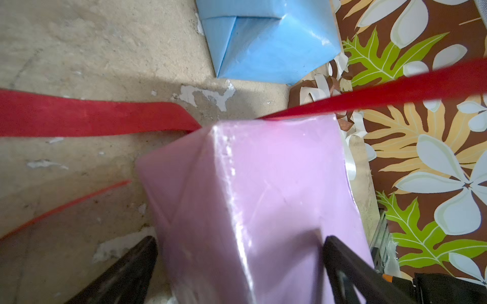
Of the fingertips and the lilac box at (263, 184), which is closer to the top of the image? The lilac box at (263, 184)
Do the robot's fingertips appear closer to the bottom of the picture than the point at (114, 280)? No
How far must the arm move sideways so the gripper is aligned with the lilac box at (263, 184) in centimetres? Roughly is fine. Right: 1 centimetre
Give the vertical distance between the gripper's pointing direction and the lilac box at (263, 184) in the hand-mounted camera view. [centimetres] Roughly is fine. Up: 4 centimetres
